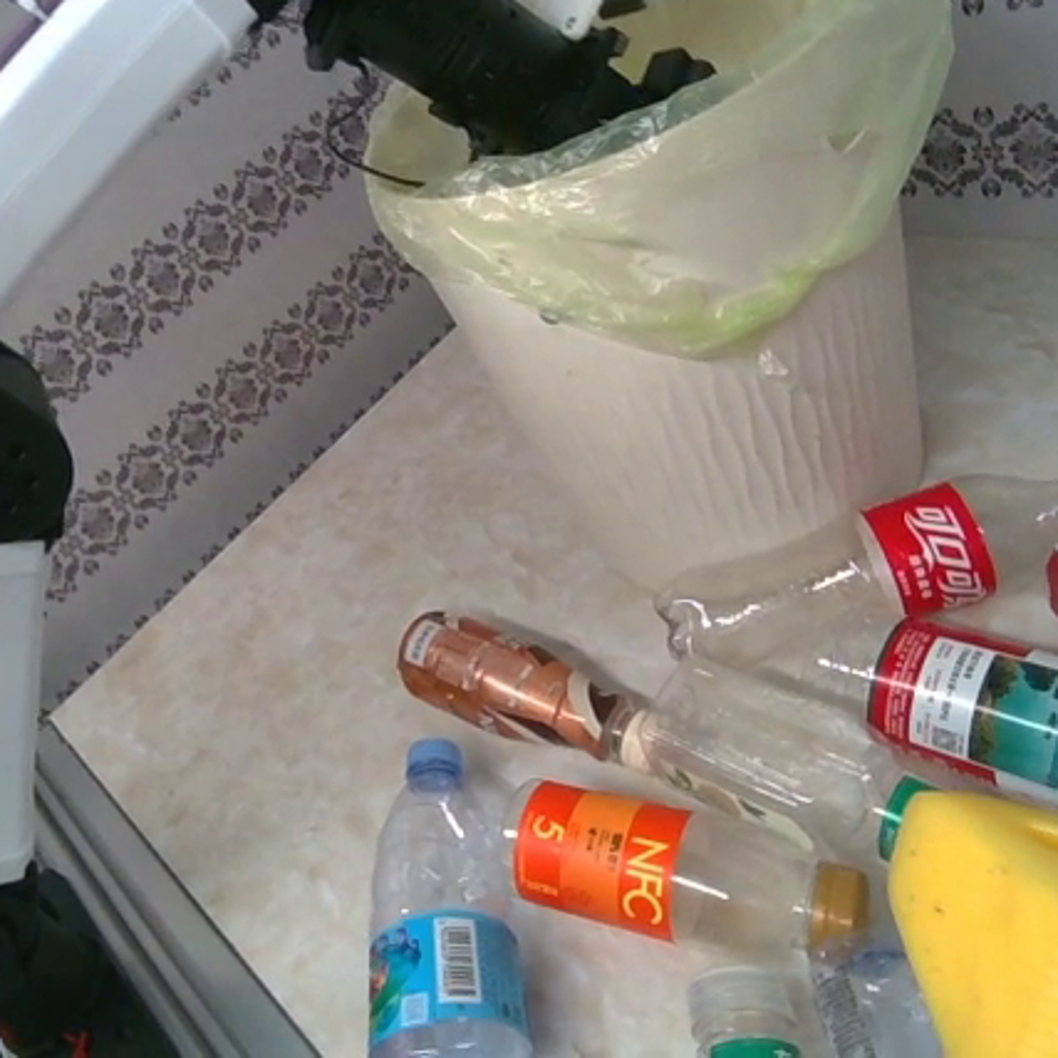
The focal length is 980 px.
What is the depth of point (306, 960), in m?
0.53
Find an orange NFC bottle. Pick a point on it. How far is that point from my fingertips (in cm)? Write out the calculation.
Where the fingertips would meet: pixel (416, 842), depth ≈ 9.3 cm
Orange NFC bottle: pixel (638, 865), depth ≈ 42.6 cm
Forward = object depth − fingertip depth = 42.6 − 9.3 = 33.3 cm
Right of the fingertips ≈ 10.0 cm
Down from the fingertips ≈ 13.7 cm
Distance = √(forward² + right² + down²) = √(33.3² + 10.0² + 13.7²) = 37.4 cm
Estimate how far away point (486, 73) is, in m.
0.41
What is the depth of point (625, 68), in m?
0.60
